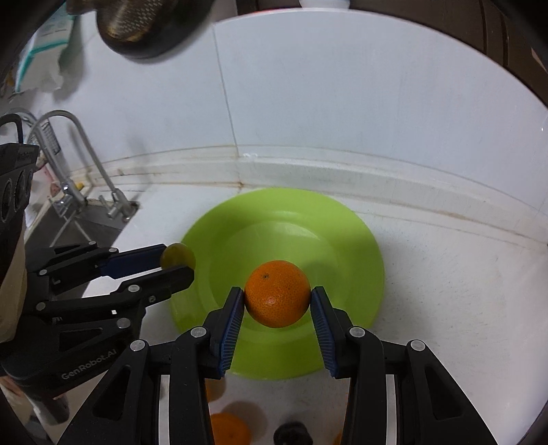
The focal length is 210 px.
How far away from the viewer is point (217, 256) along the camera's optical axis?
0.225 metres

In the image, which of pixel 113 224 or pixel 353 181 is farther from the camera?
pixel 113 224

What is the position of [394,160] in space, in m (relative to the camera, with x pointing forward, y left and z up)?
(0.229, -0.150, 0.096)

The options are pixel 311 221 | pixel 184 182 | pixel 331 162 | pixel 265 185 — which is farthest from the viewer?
pixel 184 182

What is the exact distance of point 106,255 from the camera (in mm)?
117

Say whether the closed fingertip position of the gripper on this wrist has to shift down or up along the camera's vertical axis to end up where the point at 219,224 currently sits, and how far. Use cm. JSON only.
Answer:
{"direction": "up", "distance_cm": 4.9}

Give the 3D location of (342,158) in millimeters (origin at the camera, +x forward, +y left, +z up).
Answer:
(252, -84, 99)

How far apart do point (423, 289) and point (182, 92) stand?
385 mm

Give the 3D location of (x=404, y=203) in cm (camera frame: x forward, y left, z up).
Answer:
(25.5, -17.9, 4.4)

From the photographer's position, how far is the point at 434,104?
15.4cm

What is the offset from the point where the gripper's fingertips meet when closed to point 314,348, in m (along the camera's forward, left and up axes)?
(0.018, -0.029, -0.053)

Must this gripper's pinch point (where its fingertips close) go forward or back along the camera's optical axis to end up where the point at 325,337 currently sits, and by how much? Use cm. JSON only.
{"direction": "back", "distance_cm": 5.1}

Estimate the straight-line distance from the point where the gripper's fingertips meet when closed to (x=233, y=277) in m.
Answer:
0.091

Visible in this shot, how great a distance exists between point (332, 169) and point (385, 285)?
0.156 m

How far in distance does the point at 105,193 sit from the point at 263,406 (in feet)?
1.768

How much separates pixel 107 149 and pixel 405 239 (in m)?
0.588

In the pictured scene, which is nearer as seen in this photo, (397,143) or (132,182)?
(397,143)

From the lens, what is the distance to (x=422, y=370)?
1.81 inches

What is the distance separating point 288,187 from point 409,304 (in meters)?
0.216

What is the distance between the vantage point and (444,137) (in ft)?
0.581

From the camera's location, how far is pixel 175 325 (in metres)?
0.181

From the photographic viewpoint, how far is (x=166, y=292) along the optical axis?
0.371 feet

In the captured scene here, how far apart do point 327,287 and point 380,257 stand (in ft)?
0.194

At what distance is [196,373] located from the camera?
0.053 meters

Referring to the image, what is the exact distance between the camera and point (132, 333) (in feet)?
0.242

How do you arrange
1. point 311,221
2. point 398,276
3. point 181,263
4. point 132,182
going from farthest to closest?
point 132,182, point 311,221, point 398,276, point 181,263

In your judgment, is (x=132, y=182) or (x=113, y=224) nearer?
(x=113, y=224)
